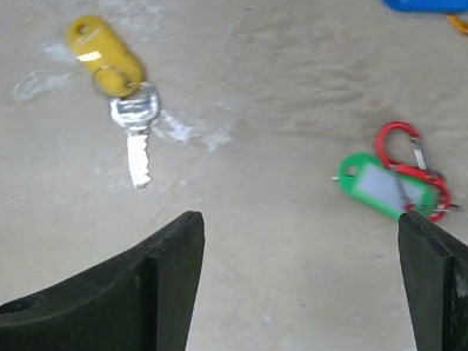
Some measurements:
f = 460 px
Operator: Setting something down next to the red clip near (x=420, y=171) but not between the red clip and the yellow-tagged key near (x=117, y=71), which side of the red clip should it go, right or left? Answer in JSON.
Robot: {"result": "right"}
Operator: Sweeping your eyes right to left across the picture, which one do you see second, the red clip or the yellow-tagged key near (x=117, y=71)? Answer in JSON.
Robot: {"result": "the yellow-tagged key"}
Operator: Treated as a south-up map, would the red clip lie to the north of the yellow-tagged key near (x=117, y=71)? Answer in JSON.
Robot: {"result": "yes"}
Operator: Which of the yellow-tagged key near (x=117, y=71) or the red clip survives longer if the picture is cropped downward from its top? Answer in JSON.
Robot: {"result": "the red clip"}
